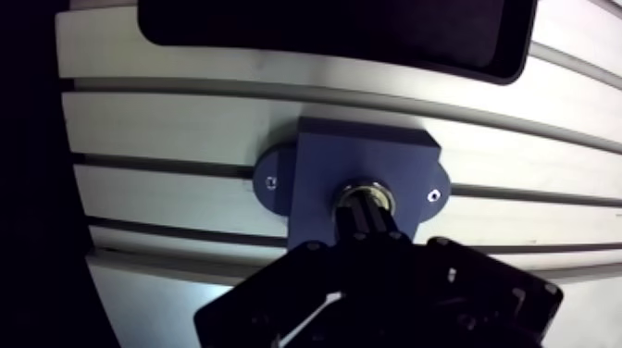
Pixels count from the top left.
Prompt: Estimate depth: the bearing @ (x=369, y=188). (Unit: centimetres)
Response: 18.1 cm.

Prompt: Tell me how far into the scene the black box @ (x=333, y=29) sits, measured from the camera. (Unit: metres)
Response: It's about 0.155 m away.

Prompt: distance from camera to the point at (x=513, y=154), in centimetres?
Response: Estimated at 20.2 cm.

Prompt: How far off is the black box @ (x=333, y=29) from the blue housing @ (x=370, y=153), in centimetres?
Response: About 6.4 cm, straight-line.

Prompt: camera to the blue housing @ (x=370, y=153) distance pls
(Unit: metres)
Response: 0.177 m from the camera.

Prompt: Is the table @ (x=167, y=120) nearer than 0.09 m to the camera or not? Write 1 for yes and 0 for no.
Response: 0

